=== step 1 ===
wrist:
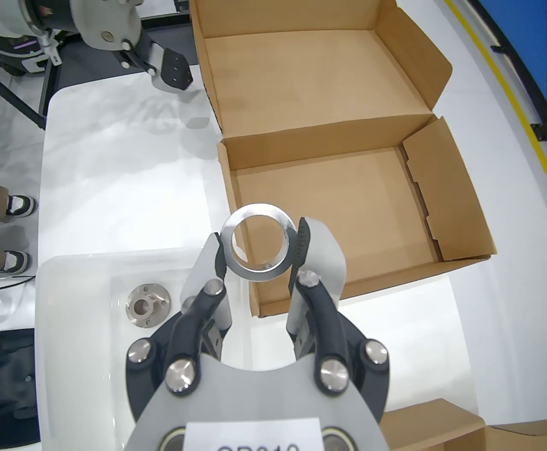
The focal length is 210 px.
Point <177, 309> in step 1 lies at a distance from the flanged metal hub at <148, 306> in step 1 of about 4 centimetres.
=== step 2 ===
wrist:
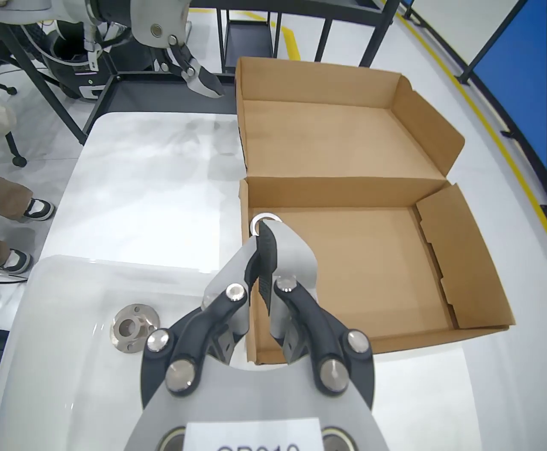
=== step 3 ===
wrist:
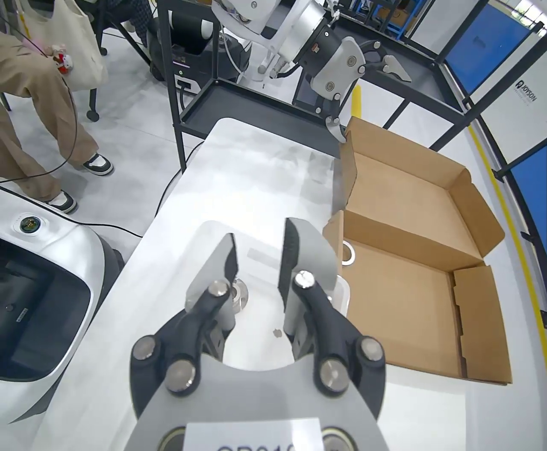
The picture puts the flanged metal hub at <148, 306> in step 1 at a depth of 26 centimetres.
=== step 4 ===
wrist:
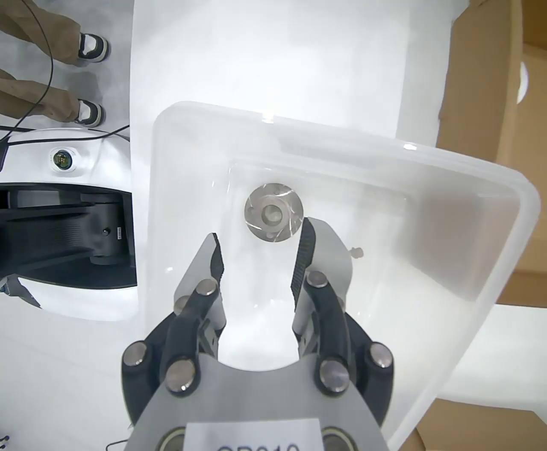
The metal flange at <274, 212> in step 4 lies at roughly 19 centimetres from the camera.
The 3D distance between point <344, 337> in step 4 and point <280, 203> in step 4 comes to 14 centimetres.
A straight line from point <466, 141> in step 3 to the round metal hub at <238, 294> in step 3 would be 308 centimetres long.
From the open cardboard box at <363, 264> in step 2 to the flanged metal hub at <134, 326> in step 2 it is 31 centimetres.
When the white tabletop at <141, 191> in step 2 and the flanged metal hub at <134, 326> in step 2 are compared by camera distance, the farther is the white tabletop.
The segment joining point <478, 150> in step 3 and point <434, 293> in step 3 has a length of 280 centimetres.
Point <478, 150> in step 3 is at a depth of 204 centimetres.
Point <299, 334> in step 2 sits 8 centimetres from the camera.
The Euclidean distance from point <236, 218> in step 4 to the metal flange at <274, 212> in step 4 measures 4 centimetres.
